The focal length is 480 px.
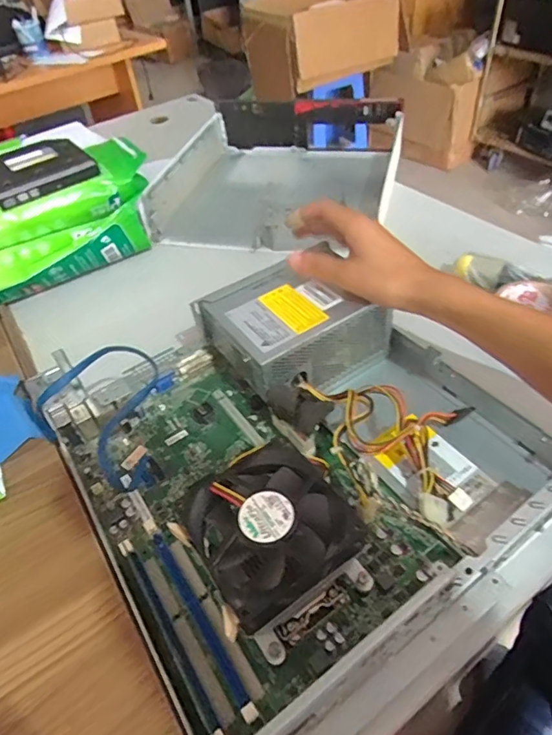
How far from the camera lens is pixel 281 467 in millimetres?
336

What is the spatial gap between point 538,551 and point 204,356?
13.42 inches

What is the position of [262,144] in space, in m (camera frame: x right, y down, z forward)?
(-0.025, -0.421, 0.899)

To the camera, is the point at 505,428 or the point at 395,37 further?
the point at 395,37

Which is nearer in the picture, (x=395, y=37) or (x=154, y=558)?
(x=154, y=558)

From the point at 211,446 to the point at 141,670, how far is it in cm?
17.6

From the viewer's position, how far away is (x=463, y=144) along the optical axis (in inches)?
95.82

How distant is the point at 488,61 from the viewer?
222.1cm

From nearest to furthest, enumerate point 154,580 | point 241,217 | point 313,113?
point 154,580 → point 313,113 → point 241,217

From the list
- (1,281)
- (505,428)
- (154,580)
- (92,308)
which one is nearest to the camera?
(154,580)

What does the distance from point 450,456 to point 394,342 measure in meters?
0.140

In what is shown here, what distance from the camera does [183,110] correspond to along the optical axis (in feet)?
3.632

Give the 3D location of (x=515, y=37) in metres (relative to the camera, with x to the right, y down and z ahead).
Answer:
(1.066, -1.471, 2.116)

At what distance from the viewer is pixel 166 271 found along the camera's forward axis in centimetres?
72.2

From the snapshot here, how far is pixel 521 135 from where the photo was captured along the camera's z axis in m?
2.250

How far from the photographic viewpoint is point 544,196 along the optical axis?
2208 millimetres

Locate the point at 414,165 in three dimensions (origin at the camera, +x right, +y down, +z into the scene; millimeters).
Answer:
(748, -1095, 2578)

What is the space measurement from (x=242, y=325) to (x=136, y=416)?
0.456 ft

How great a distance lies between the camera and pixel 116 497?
1.321 ft

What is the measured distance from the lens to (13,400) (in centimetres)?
49.2

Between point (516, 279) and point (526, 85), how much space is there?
93.37 inches

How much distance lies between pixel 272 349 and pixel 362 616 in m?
0.209

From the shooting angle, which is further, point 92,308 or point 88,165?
point 92,308
